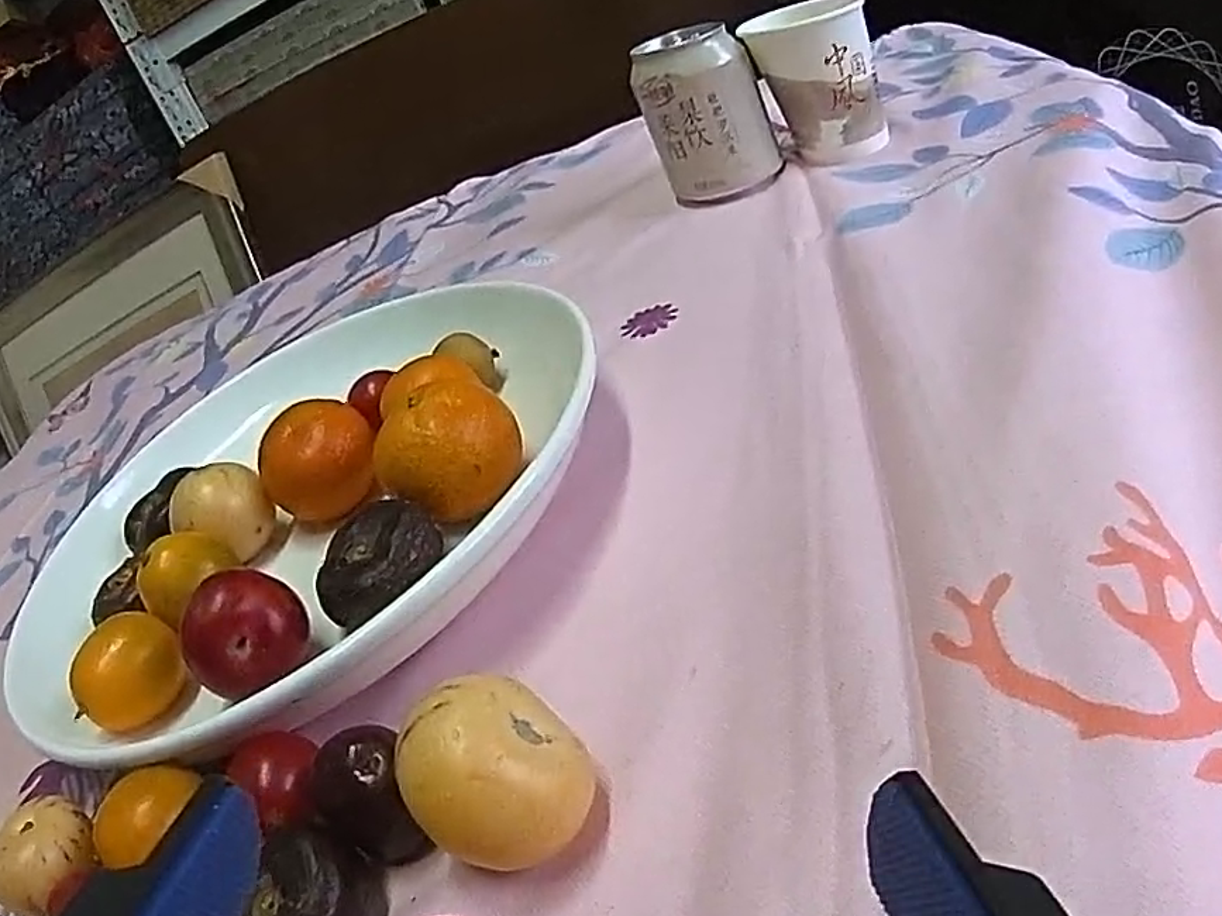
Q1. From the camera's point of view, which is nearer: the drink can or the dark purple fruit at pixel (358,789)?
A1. the dark purple fruit

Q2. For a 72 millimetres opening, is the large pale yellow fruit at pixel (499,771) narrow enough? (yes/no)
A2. yes

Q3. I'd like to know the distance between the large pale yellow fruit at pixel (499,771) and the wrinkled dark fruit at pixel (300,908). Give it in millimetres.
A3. 57 millimetres

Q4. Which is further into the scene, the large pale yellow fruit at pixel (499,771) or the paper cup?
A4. the paper cup

